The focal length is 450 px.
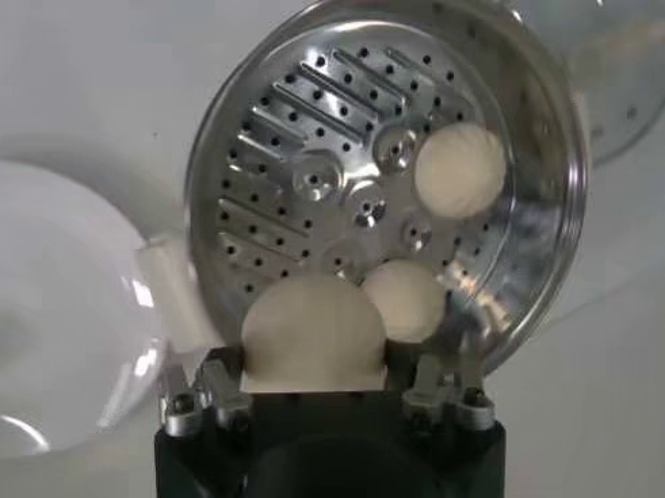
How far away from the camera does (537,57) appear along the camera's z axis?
0.315m

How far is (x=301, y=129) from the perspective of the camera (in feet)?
1.142

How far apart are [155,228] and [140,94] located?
13.8cm

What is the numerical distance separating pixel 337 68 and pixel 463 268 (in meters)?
0.208

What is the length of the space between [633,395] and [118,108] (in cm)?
87.6

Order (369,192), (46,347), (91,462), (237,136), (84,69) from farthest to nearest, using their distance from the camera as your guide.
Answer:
(91,462), (46,347), (84,69), (369,192), (237,136)

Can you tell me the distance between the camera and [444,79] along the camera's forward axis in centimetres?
37.4

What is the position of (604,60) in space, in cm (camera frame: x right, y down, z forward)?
(30.5, -21.2, 52.0)

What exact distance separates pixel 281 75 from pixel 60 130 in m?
0.249

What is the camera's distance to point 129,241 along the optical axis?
45.1 cm

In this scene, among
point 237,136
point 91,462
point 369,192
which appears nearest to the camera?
point 237,136

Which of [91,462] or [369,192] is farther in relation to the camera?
[91,462]

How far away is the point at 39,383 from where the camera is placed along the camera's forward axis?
0.470m

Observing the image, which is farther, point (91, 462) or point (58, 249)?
point (91, 462)

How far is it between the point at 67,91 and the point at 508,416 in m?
0.720

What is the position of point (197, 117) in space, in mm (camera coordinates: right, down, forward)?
(-142, -138, 462)

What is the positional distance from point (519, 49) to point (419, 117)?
88 mm

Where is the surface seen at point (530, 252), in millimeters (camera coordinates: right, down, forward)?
(168, 3, 390)

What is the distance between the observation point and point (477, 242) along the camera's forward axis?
0.417 metres

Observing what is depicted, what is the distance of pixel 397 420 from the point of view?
0.153 meters

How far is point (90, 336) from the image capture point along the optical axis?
18.68 inches

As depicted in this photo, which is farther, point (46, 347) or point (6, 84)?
point (46, 347)

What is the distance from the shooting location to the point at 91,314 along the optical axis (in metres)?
0.470
